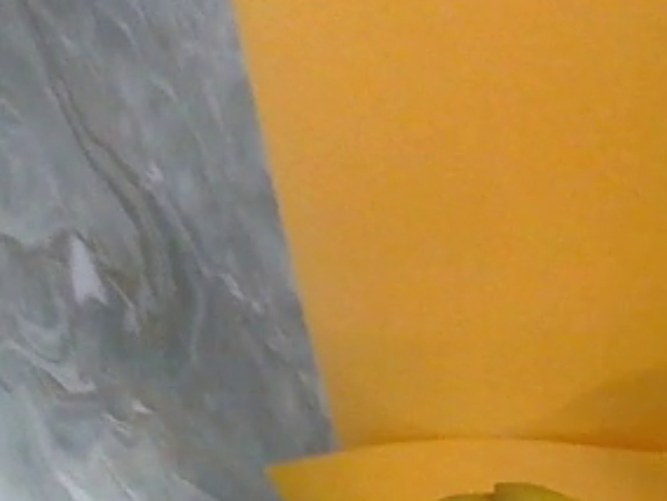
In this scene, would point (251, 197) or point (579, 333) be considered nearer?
point (579, 333)

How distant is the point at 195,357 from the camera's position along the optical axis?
202 millimetres

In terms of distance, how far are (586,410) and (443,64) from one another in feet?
0.14

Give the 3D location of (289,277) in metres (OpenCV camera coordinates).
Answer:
(-0.007, 0.005, 0.163)

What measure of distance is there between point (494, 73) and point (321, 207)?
49 mm

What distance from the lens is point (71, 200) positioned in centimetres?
24.2

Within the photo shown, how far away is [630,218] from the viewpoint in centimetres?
8.9

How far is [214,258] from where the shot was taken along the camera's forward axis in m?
0.18

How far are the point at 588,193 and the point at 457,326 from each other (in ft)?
0.10

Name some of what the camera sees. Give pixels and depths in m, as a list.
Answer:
- paper (530, 50): 0.095 m

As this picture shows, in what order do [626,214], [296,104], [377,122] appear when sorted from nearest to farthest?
[626,214] < [377,122] < [296,104]

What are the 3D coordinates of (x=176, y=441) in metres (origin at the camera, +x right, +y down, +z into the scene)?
(-0.035, 0.043, 0.219)

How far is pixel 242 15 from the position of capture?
153mm

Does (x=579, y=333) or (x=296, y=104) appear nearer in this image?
(x=579, y=333)

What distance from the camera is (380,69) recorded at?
119 millimetres

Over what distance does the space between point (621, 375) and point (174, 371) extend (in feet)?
0.44

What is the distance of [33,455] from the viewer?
1.039ft

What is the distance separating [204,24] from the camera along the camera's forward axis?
168 mm
